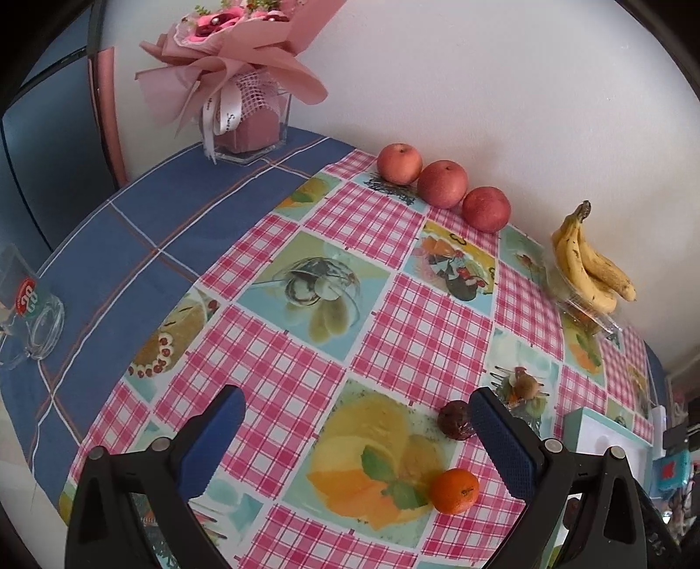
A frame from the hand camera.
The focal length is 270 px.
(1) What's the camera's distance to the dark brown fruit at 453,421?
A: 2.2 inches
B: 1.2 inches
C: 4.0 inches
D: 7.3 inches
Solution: D
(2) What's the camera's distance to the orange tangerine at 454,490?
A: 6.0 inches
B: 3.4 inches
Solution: A
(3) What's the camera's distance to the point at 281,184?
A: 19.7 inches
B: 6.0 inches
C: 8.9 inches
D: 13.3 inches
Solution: D
